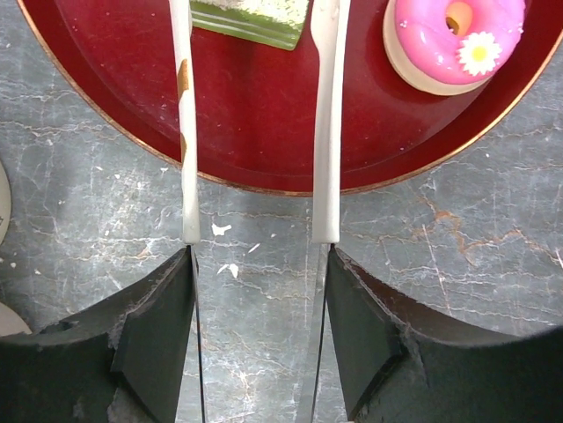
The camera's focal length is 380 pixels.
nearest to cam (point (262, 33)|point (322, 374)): Point (262, 33)
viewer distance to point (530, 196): 9.5 inches
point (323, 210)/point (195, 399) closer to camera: Point (323, 210)
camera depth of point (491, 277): 9.5 inches
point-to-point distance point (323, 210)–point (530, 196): 6.6 inches
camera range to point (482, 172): 9.3 inches
